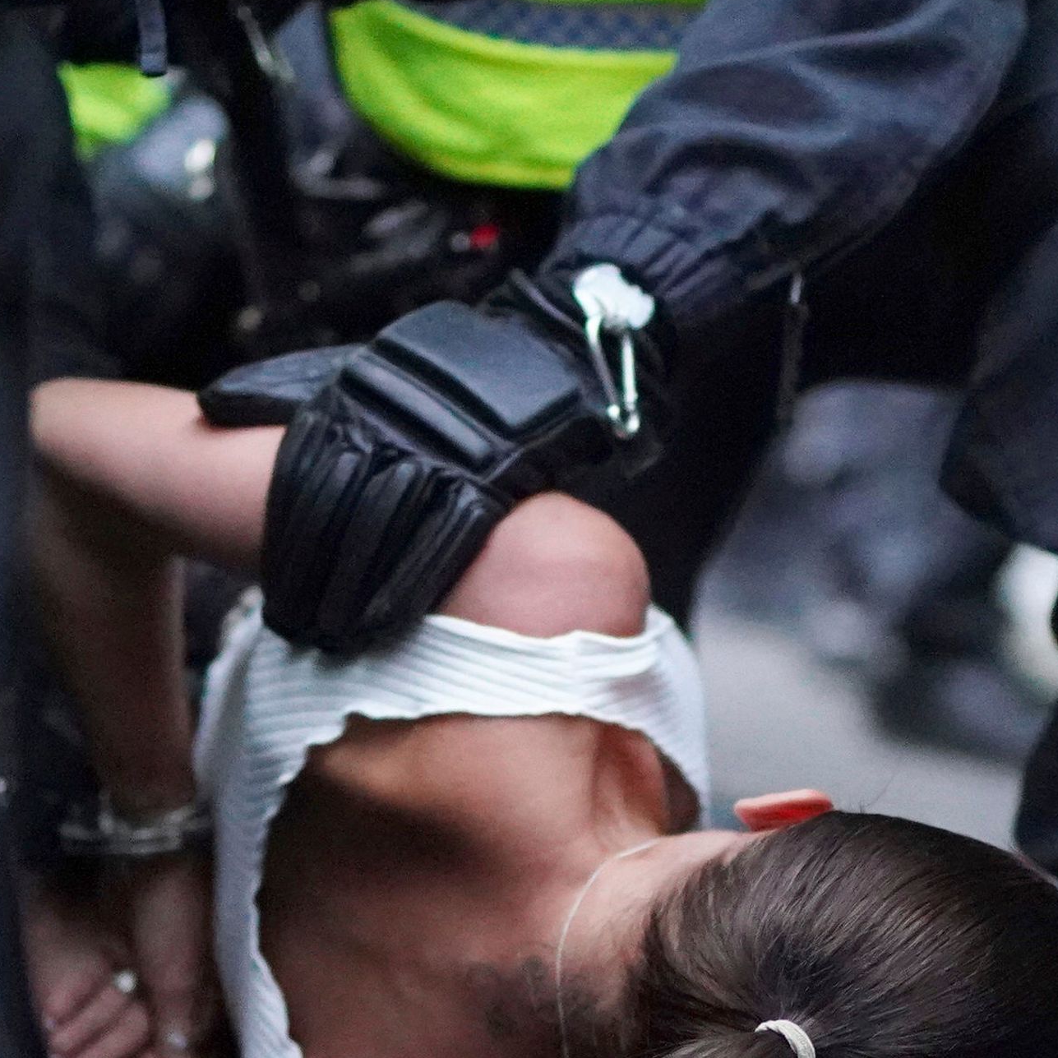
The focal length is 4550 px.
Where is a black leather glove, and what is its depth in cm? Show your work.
Location: (437, 443)
Opposite edges: (263, 556), (652, 304)
Apparent span = √((652 - 263)² + (556 - 304)²) = 463 px
Physical span ≈ 21.6 cm
Distance from the camera = focal length · physical span / apparent span = 4550 · 21.6 / 463 = 212.3 cm
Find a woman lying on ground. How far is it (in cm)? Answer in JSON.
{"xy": [503, 941], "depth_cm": 212.0}
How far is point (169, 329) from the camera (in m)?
2.811
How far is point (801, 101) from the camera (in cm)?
226.5
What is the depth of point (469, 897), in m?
2.133
